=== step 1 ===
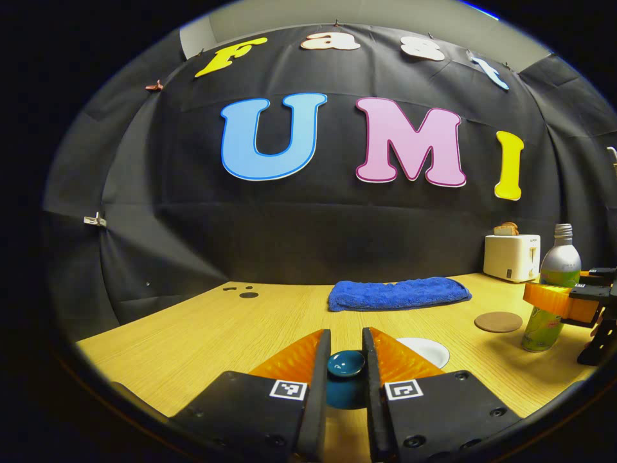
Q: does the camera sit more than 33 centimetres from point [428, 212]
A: Yes.
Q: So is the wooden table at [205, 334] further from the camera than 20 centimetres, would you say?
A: Yes.
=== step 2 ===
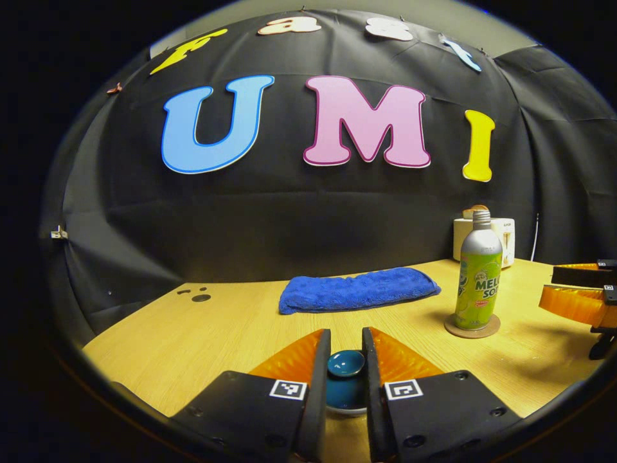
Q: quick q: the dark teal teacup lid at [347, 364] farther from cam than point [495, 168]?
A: No.
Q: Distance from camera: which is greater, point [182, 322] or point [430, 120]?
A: Point [430, 120].
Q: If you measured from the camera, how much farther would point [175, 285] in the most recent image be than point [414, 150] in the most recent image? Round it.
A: Roughly 9 centimetres.
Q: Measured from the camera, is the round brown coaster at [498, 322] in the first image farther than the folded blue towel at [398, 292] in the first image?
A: No.
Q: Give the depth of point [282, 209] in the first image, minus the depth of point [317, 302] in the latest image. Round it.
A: 20 centimetres.
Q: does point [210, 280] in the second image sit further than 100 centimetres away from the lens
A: No.
